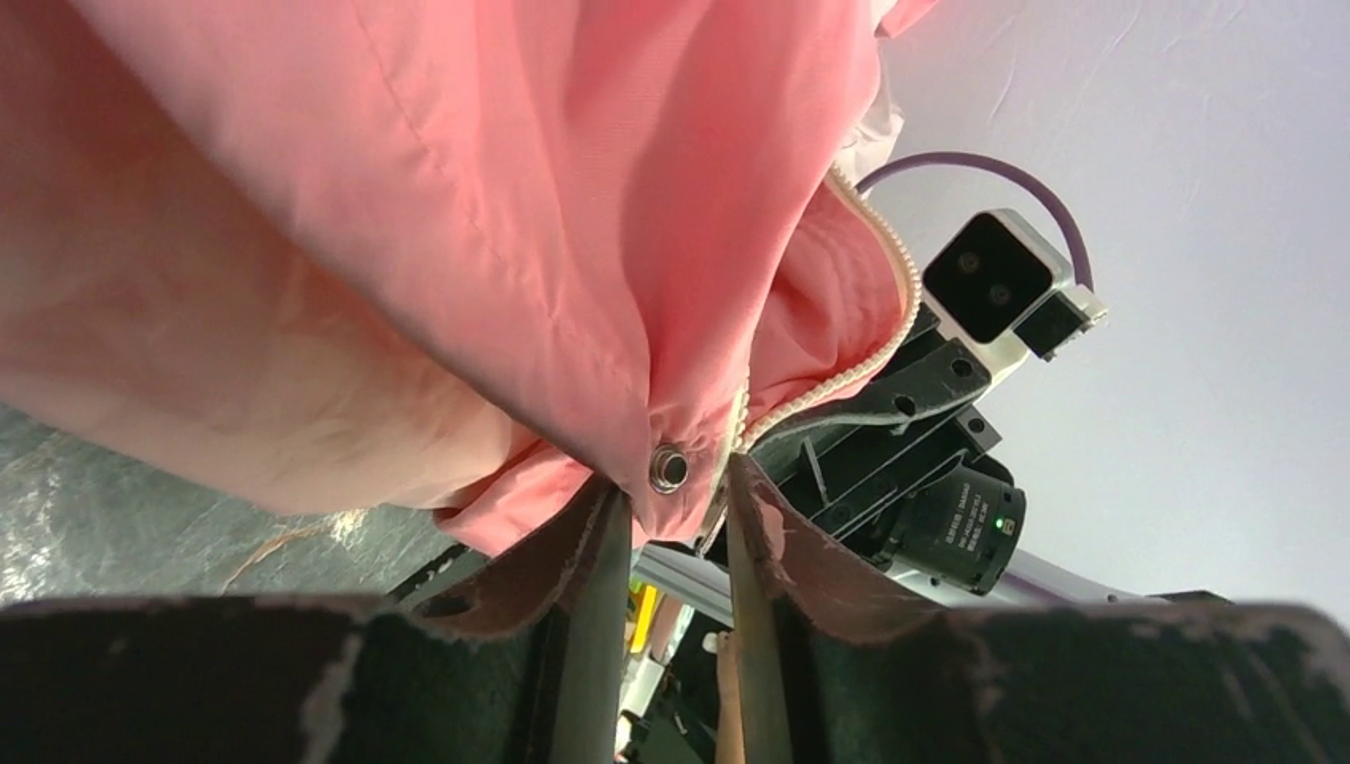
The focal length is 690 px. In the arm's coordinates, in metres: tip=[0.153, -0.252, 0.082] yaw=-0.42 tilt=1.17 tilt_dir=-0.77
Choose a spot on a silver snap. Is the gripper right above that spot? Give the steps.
Silver snap: at (667, 460)
Where the gripper would land: (676, 470)
Offset right in the picture ≈ -0.002 m
Offset up in the picture ≈ 0.014 m
Picture right, in the arm's axes = (cos(yaw), sin(yaw)) = (cos(-0.42), sin(-0.42)) = (0.913, -0.408)
Picture up, in the arm's axes = (-sin(yaw), cos(yaw)) = (0.408, 0.913)
Move = offset right × picture right + offset up × picture up = -0.002 × (0.913, -0.408) + 0.014 × (0.408, 0.913) = (0.004, 0.014) m
Goal = tip + move = (0.153, -0.252) + (0.004, 0.014) = (0.157, -0.238) m
Distance to move = √(0.004² + 0.014²) = 0.015 m
Lined up (within 0.02 m)? 0.015 < 0.02, so yes
